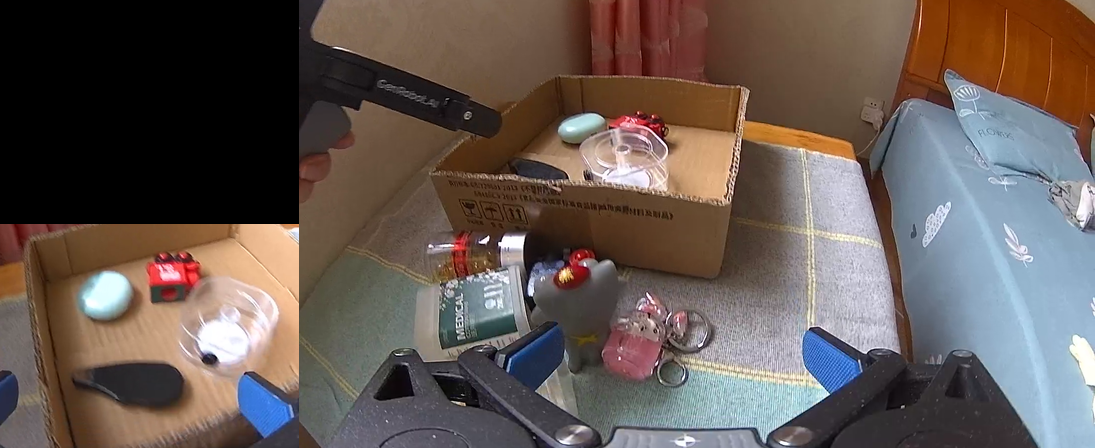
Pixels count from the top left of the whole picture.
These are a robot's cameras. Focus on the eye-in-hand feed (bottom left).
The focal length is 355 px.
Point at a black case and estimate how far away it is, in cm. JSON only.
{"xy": [133, 384], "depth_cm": 26.4}
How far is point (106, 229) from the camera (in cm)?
37.4
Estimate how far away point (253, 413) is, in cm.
12.0
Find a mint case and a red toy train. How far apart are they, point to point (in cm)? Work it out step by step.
Mint case: at (104, 295), depth ~ 33.2 cm
Red toy train: at (171, 276), depth ~ 33.8 cm
Difference across the image ~ 6.6 cm
Depth difference = 33.8 - 33.2 = 0.6 cm
Straight-line distance = sqrt(difference across the image**2 + depth difference**2) = sqrt(6.6**2 + 0.6**2) = 6.6 cm
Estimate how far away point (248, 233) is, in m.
0.398
